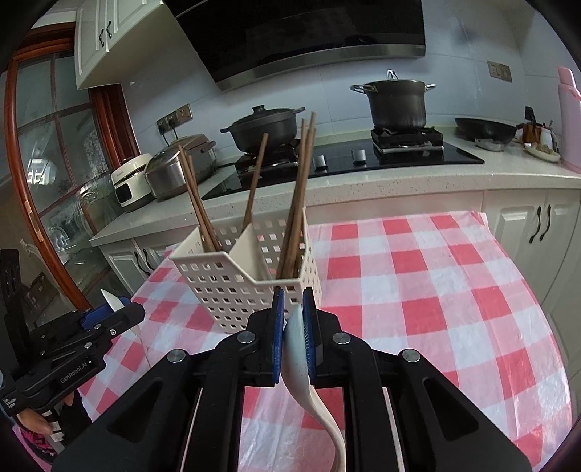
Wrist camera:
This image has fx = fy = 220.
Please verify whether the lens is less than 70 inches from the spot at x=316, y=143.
yep
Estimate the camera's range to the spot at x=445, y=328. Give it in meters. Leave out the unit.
0.218
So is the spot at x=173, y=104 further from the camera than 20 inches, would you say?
yep
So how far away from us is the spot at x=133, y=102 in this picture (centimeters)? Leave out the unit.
94.6
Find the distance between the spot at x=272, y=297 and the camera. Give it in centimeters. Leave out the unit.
23.3
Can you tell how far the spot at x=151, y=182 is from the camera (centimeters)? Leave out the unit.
78.1
